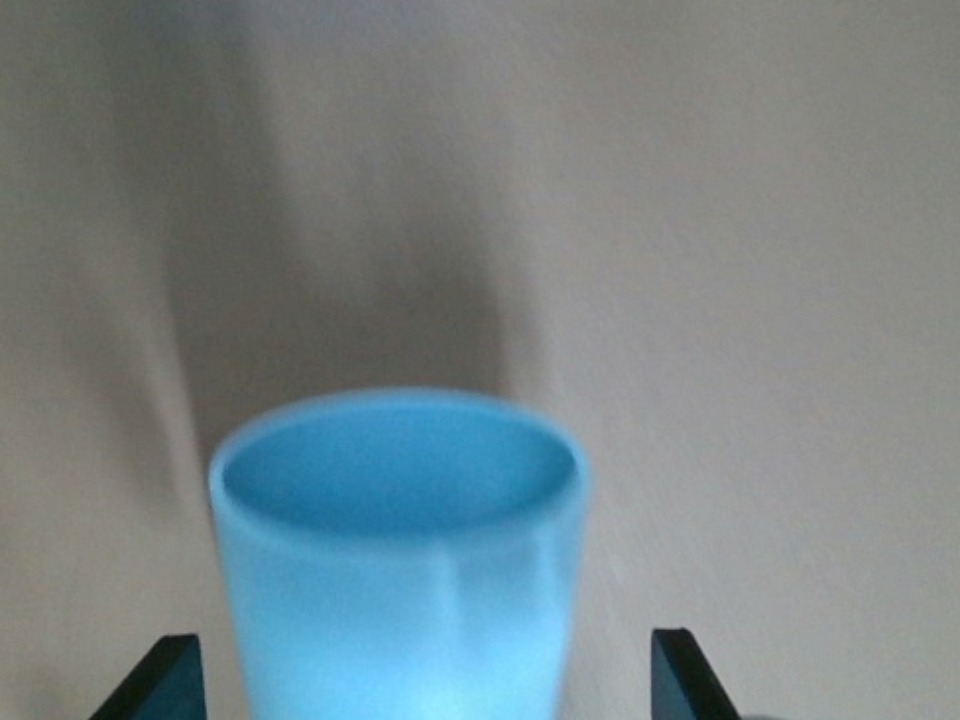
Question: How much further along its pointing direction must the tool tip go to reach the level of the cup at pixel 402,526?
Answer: 2.7 cm

